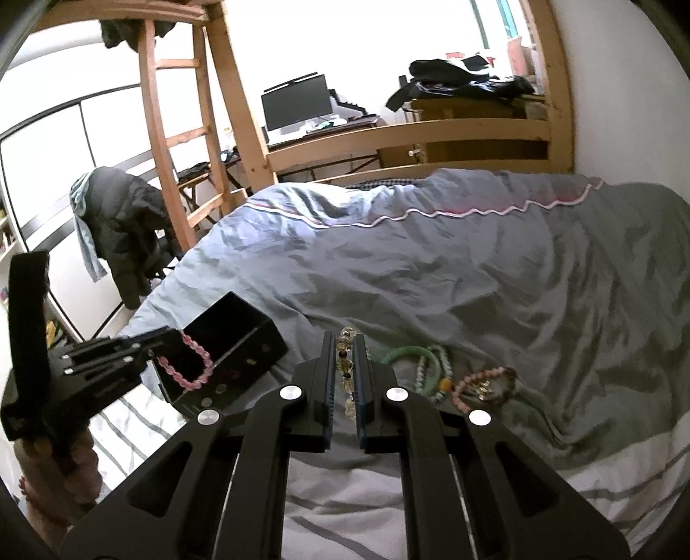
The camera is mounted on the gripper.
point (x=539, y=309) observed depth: 283 mm
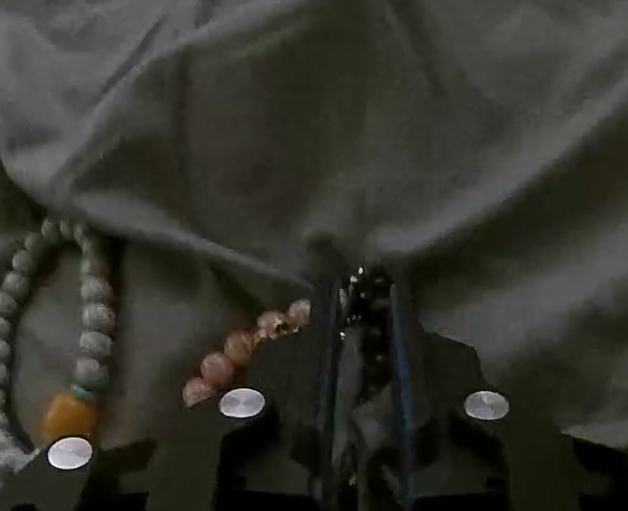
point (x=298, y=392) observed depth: 84 mm
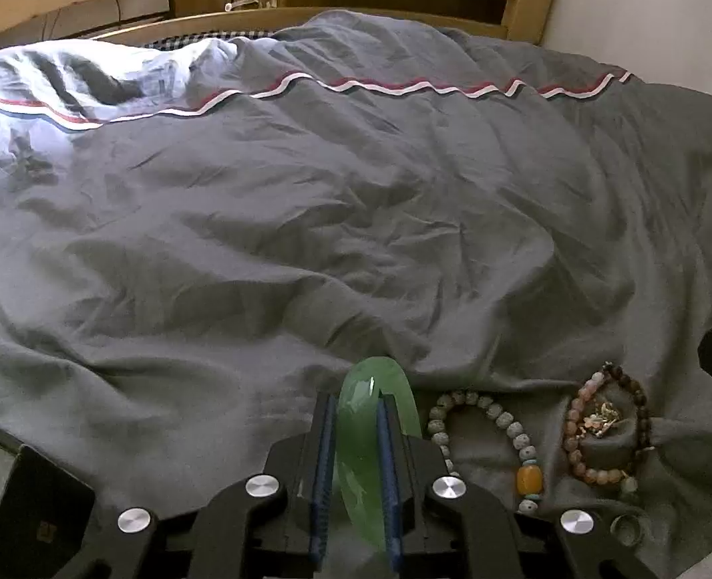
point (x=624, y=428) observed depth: 192 mm
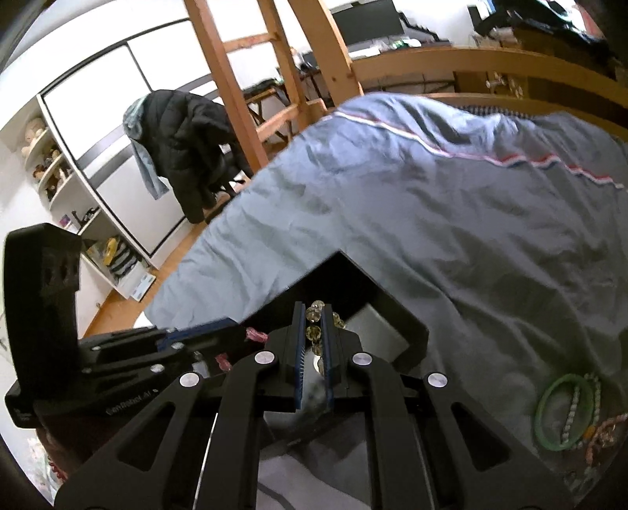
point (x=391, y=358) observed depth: 205 mm
